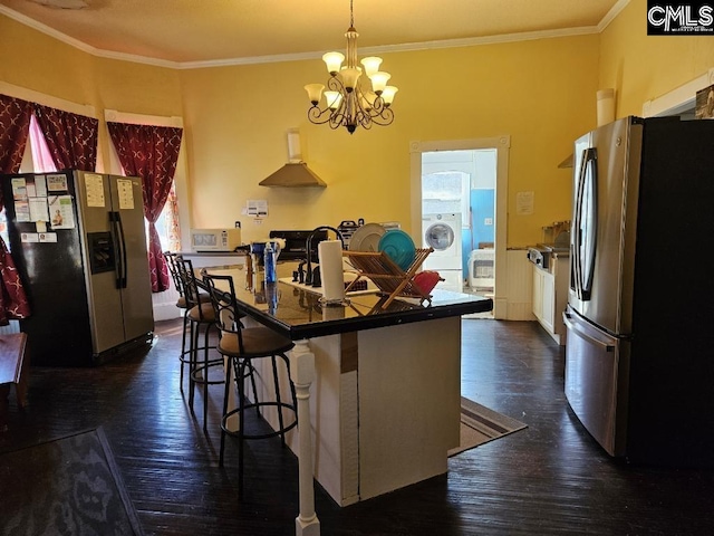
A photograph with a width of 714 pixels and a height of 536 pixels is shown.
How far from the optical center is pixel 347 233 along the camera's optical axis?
528cm

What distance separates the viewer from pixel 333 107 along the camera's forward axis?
11.5 ft

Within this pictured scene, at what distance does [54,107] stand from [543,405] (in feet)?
16.6

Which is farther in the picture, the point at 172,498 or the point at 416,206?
the point at 416,206

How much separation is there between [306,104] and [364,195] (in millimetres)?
1284

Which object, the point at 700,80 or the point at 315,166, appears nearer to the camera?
the point at 700,80

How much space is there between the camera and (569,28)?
4.79 meters

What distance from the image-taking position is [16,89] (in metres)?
4.07

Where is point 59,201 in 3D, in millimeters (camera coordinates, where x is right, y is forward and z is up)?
(-2497, 3855, 557)

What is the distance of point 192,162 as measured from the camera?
18.7 ft

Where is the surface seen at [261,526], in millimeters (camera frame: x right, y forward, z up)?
(-392, 1889, -1062)

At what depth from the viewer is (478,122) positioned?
514 centimetres

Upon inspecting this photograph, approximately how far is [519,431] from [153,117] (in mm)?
5085

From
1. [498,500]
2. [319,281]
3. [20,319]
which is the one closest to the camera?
[498,500]

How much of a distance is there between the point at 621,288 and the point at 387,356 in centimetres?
122

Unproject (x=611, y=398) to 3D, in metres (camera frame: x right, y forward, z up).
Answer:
(1.30, 2.34, -0.66)

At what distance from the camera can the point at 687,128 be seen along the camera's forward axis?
7.02ft

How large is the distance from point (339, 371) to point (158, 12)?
390 centimetres

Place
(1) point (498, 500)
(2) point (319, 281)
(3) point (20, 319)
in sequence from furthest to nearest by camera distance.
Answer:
1. (3) point (20, 319)
2. (2) point (319, 281)
3. (1) point (498, 500)

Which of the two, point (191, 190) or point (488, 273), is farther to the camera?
point (488, 273)

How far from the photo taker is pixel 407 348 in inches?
80.4

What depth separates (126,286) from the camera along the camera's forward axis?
171 inches

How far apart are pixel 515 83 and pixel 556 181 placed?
1.16m
